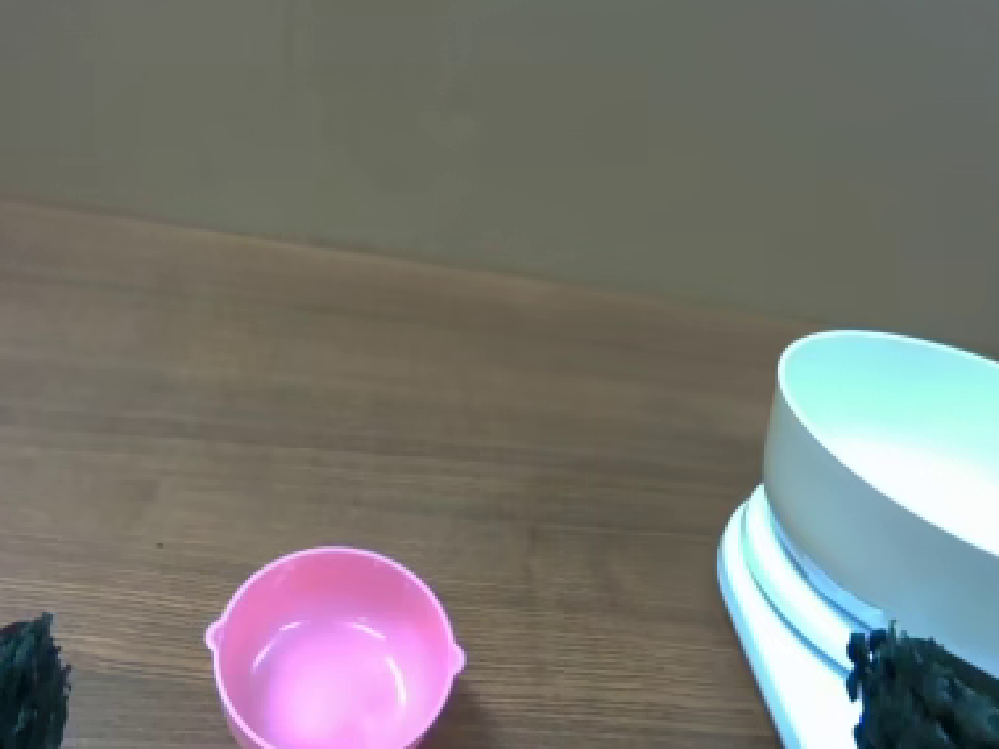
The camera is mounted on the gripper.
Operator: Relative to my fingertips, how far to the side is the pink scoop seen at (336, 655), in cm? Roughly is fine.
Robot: left 5 centimetres
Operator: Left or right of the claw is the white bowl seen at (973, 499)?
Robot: right
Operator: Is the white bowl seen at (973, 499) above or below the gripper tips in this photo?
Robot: above
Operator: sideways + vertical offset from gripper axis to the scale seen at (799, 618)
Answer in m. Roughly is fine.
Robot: right 0.12 metres; down 0.15 metres
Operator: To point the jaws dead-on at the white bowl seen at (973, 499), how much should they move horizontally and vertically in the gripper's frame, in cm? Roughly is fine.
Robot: right 22 centimetres; down 15 centimetres
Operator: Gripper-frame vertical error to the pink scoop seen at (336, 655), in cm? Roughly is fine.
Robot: down 14 centimetres
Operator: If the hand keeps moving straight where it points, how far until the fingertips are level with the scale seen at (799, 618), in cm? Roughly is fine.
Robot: 18 centimetres
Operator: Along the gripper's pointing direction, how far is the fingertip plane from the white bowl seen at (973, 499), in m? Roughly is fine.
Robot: 0.25 metres
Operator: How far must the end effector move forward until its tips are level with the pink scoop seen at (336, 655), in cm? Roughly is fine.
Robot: 15 centimetres
